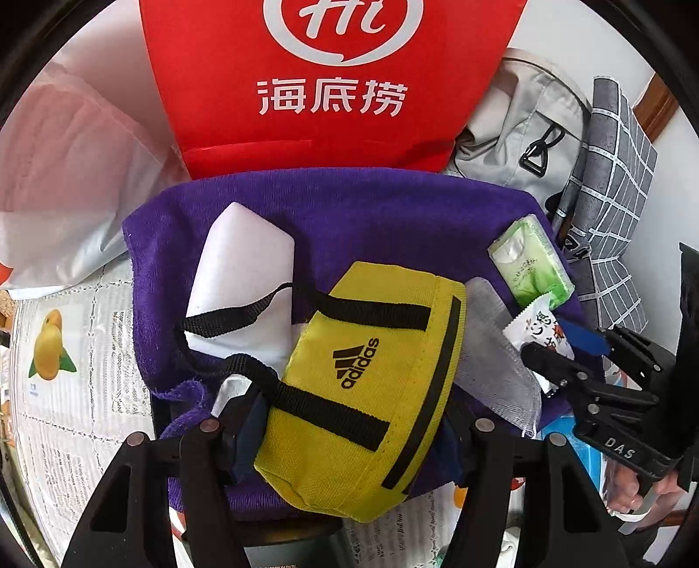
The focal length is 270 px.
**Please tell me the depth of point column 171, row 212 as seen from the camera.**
14.7 centimeters.

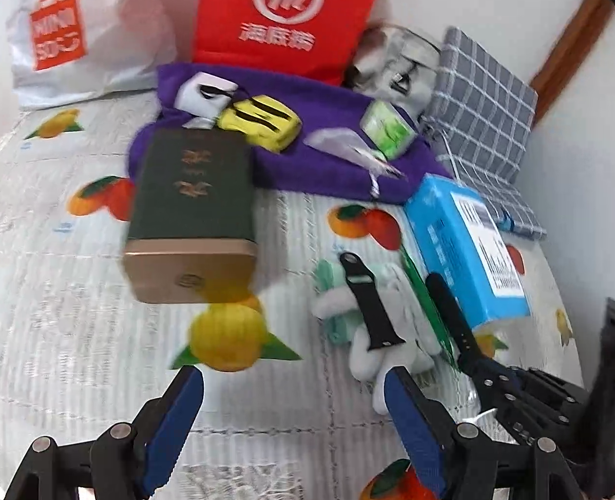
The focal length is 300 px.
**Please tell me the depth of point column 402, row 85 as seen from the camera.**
41.3 centimeters.

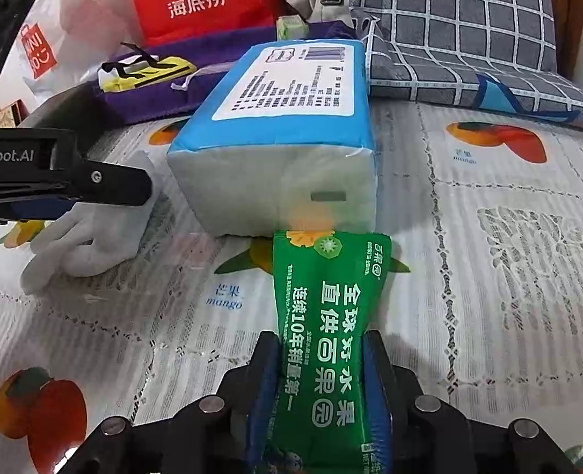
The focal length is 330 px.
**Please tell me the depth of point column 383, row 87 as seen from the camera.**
24.5 centimeters.

